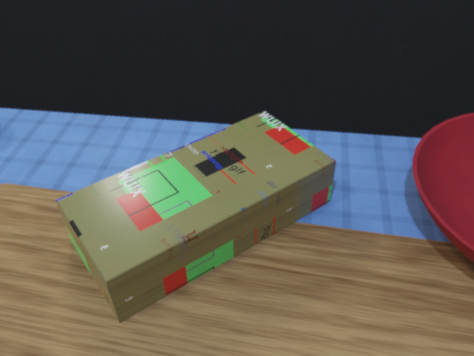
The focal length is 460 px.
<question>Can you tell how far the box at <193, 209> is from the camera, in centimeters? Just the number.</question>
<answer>30.5</answer>
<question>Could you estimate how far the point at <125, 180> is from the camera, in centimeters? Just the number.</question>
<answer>32.9</answer>
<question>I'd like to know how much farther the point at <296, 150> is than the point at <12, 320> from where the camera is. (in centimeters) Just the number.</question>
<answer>5.6</answer>
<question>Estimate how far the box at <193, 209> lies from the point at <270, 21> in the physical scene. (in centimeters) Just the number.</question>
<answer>33.9</answer>
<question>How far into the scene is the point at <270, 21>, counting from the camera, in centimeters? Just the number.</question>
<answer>56.3</answer>
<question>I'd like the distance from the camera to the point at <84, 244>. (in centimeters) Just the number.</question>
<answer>28.5</answer>
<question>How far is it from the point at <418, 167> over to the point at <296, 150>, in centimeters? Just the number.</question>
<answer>8.9</answer>
